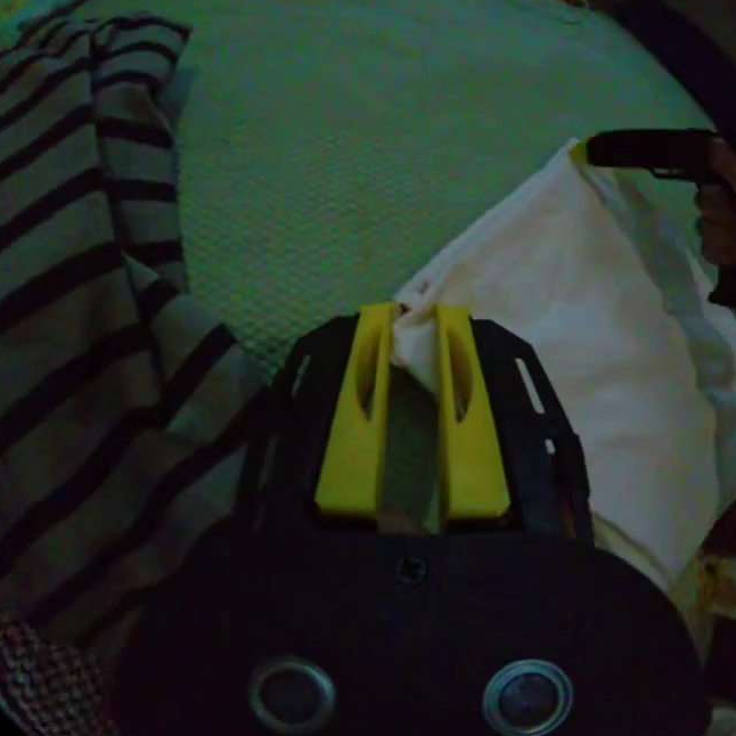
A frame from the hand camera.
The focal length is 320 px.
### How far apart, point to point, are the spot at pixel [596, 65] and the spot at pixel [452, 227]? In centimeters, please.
65.5 cm

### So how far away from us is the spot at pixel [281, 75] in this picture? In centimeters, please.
23.6 cm

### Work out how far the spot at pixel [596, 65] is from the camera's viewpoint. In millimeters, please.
349 mm

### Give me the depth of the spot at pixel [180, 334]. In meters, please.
0.167 m

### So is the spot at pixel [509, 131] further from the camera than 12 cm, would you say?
yep

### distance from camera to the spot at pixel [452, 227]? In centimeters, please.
22.8 cm

